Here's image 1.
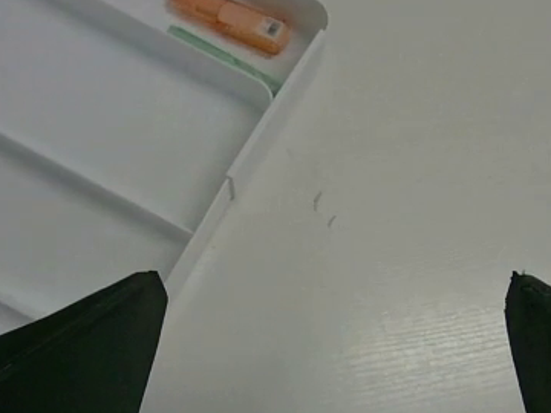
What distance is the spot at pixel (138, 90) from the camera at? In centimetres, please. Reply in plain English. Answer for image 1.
Close to 41.0 centimetres.

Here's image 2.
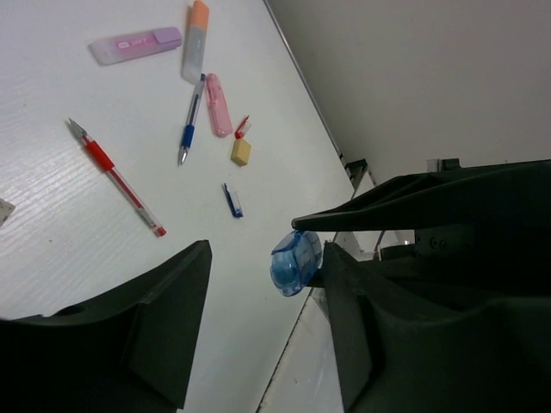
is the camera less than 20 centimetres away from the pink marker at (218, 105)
no

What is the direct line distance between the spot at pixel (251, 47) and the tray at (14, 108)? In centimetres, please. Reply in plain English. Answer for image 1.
That's roughly 15.6 centimetres.

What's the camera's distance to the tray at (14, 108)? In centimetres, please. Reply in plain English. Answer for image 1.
The tray at (14, 108) sits about 40.4 centimetres away.

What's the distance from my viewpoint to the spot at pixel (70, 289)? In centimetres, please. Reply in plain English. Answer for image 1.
Roughly 37.3 centimetres from the viewpoint.

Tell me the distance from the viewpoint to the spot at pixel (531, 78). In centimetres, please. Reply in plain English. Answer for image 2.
The spot at pixel (531, 78) sits about 59.8 centimetres away.

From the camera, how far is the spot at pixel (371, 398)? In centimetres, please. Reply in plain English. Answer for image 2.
Maybe 7.6 centimetres.

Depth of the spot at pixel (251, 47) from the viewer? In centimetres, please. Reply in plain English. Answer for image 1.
Maybe 42.1 centimetres.

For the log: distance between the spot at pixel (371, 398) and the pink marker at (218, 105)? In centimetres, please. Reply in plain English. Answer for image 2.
It's about 42.7 centimetres.

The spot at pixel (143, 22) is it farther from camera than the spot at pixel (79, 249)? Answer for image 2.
yes

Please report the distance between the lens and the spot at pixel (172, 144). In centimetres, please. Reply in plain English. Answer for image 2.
39.0 centimetres.

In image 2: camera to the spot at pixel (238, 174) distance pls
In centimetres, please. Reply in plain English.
The spot at pixel (238, 174) sits about 47.1 centimetres away.

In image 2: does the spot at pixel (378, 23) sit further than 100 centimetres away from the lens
no

